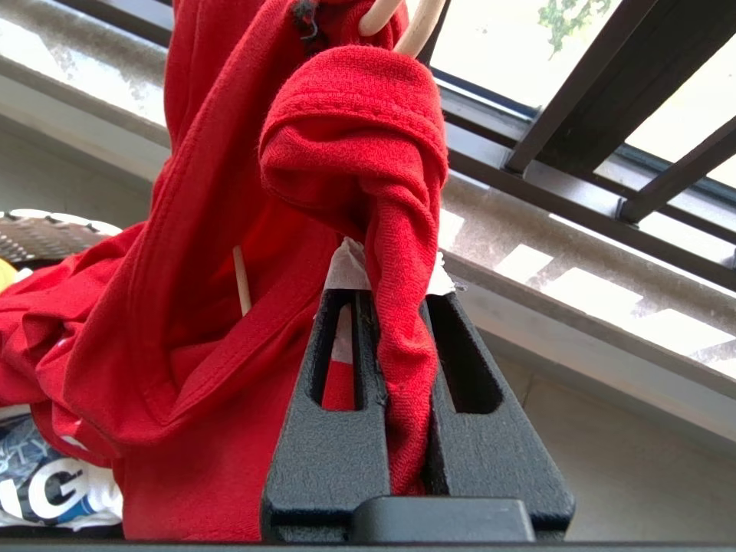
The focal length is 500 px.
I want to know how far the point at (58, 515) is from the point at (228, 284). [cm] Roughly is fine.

34

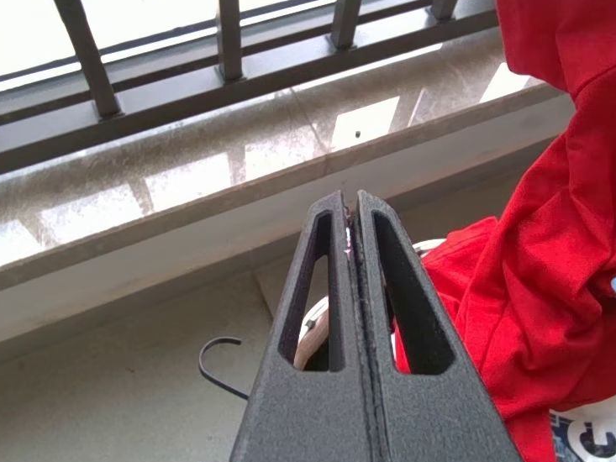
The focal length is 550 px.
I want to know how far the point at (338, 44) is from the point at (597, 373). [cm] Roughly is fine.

42

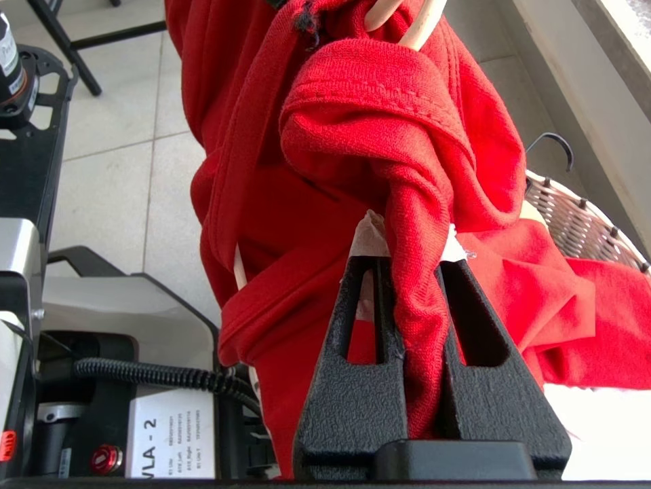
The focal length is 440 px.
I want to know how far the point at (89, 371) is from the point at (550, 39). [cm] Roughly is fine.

91

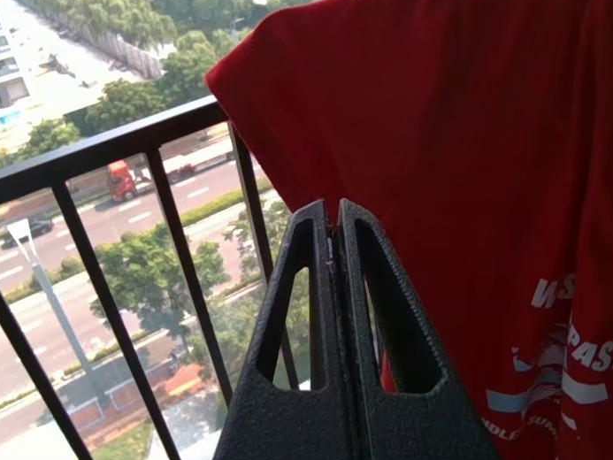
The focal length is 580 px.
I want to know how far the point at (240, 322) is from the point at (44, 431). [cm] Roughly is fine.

34

